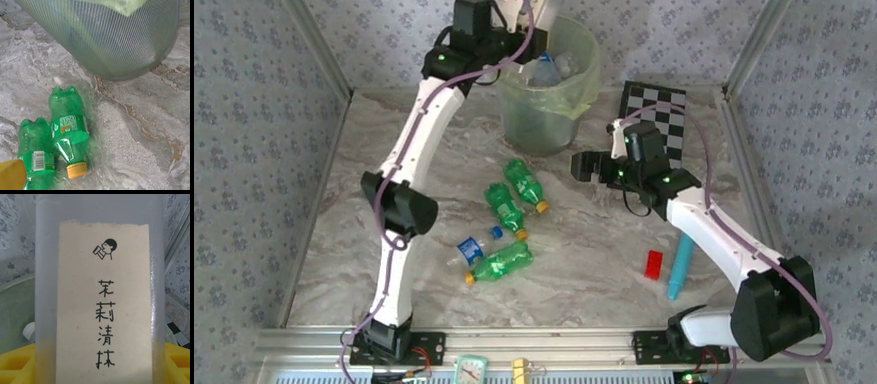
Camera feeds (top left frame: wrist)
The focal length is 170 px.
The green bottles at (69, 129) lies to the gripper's left.
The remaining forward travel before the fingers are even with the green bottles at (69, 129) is 6 in.
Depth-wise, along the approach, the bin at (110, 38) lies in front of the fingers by 7 in.
